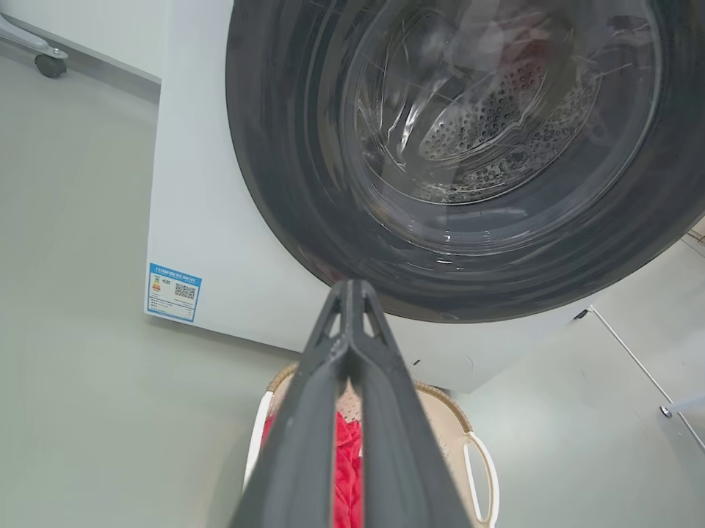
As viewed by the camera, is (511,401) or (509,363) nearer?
(509,363)

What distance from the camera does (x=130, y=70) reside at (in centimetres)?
94.9

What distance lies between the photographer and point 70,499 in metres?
0.373

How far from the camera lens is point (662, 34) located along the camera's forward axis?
28.6 centimetres

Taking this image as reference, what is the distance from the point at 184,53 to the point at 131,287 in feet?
1.363

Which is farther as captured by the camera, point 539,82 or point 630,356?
point 630,356

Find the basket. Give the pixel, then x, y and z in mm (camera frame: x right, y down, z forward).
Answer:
(445, 403), at (134, 202, 507)

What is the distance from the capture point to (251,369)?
23.13 inches

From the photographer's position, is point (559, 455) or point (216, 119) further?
point (559, 455)

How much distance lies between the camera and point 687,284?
6.590ft

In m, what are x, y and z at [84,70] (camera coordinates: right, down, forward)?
(-0.740, -0.536, 0.968)

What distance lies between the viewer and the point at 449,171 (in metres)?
0.425

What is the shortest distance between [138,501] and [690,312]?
2.375 meters

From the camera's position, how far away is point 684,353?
1.414 meters

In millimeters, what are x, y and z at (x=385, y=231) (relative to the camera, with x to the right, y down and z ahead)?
(39, -38, 421)

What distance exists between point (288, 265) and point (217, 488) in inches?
12.14

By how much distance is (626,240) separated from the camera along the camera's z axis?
40.7 cm

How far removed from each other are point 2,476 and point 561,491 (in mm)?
916
